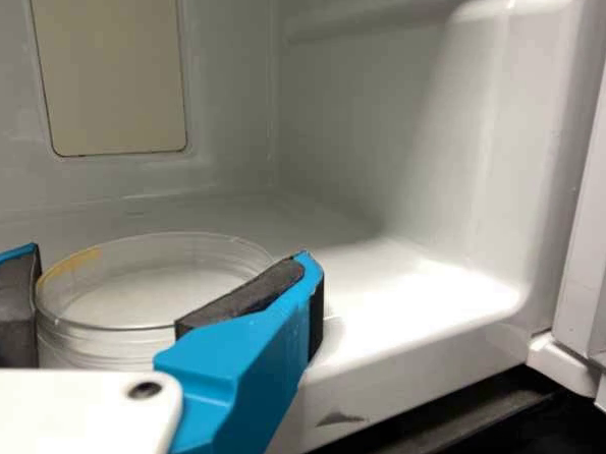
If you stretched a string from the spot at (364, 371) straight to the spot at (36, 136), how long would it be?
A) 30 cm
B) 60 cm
A
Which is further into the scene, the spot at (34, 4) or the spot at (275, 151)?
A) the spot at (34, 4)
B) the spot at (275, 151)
B
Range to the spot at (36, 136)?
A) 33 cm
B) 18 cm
A
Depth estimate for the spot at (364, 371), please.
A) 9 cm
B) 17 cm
B
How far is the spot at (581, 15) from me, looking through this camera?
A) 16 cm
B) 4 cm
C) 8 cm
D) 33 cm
A
